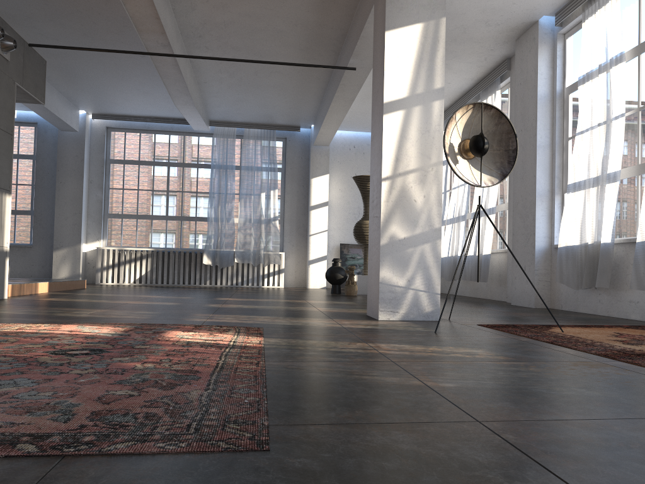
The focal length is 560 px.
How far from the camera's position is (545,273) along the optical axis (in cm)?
762

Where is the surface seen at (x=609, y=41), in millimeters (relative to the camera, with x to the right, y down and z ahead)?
(3049, -2460, 6468)

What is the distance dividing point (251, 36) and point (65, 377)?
7.36 meters

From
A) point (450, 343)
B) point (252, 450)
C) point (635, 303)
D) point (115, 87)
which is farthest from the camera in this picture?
point (115, 87)

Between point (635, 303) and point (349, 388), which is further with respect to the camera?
point (635, 303)

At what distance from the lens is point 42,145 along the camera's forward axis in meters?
13.1

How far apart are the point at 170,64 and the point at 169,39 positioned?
0.96 metres

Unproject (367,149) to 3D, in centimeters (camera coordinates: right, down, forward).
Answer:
(54, -267, 1428)

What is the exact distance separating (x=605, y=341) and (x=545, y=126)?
4642 mm

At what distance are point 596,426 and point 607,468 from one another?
0.38 meters

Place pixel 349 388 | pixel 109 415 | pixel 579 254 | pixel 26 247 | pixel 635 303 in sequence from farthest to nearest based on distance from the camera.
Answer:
pixel 26 247 > pixel 579 254 > pixel 635 303 > pixel 349 388 > pixel 109 415

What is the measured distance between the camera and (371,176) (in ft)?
18.5

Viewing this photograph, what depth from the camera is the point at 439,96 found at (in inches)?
208

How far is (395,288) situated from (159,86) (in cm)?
796

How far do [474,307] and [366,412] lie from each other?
581 cm

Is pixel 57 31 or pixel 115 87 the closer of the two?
pixel 57 31

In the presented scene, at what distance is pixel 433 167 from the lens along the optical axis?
17.2ft

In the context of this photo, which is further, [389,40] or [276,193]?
[276,193]

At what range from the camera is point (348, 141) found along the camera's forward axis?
559 inches

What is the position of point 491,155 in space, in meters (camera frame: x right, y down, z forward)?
(1.29, -0.87, 4.95)

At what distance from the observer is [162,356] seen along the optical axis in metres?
2.69

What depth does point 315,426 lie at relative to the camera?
158cm

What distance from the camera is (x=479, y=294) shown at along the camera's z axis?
1038 centimetres
